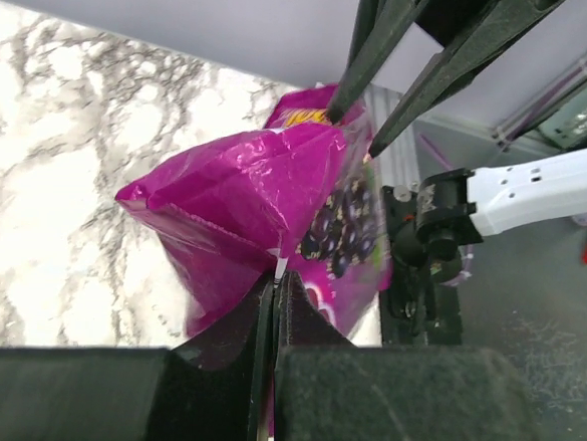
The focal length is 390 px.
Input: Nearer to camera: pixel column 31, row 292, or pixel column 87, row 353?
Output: pixel column 87, row 353
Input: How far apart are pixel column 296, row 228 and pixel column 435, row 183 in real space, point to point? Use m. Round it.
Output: 0.37
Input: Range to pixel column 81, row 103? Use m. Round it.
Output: 0.49
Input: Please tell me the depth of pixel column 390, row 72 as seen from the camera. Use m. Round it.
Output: 0.66
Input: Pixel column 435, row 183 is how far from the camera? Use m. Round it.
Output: 0.46
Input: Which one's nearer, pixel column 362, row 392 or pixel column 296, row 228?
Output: pixel column 362, row 392
